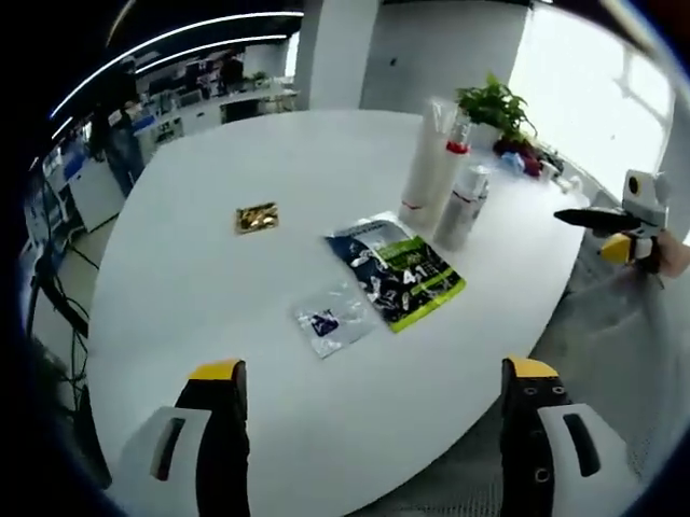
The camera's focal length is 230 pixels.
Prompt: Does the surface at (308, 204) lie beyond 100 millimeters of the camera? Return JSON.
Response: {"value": true}

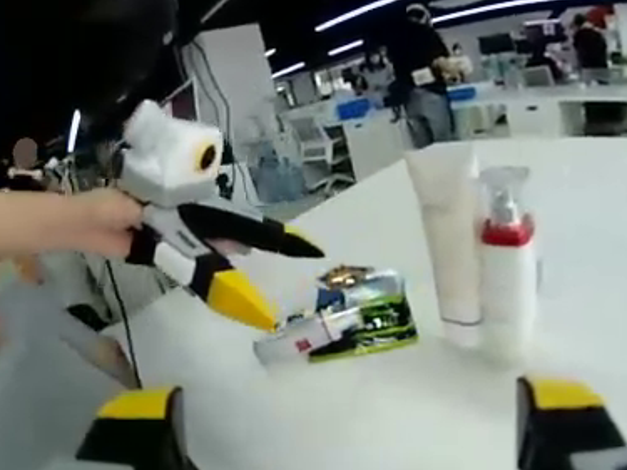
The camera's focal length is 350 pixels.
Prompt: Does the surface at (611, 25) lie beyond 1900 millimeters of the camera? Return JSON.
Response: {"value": true}

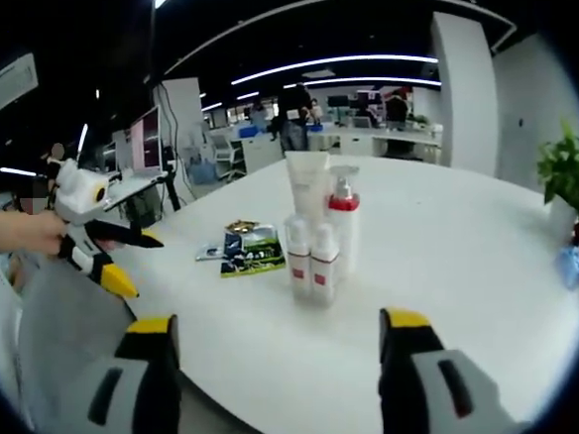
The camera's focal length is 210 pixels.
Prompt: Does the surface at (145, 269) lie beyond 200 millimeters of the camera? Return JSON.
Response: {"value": true}

